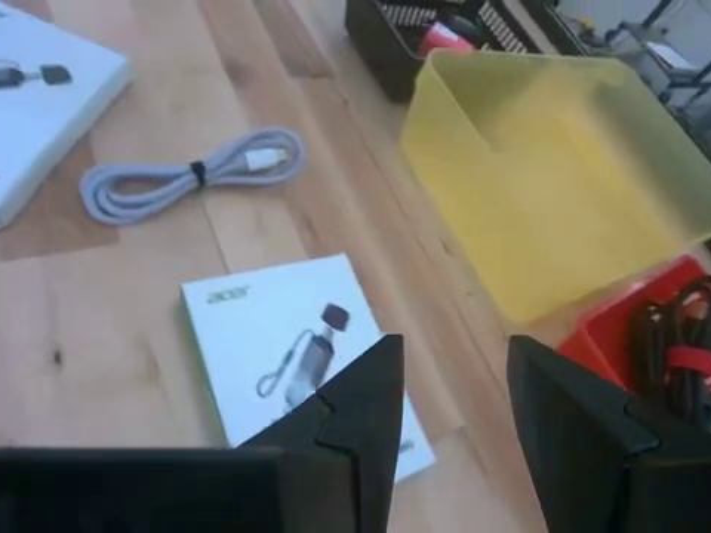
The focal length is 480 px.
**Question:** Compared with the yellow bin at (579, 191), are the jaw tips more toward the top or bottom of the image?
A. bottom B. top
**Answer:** A

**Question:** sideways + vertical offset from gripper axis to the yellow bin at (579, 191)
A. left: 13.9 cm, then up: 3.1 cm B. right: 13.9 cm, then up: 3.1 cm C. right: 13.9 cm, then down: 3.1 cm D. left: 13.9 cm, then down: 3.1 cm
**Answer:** C

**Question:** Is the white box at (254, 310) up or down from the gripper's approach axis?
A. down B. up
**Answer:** A

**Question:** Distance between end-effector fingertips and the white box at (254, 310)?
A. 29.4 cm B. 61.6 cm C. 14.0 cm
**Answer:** C

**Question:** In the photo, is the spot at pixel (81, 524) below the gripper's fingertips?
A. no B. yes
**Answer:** B

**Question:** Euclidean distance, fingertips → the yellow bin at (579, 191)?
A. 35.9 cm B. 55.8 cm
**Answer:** A

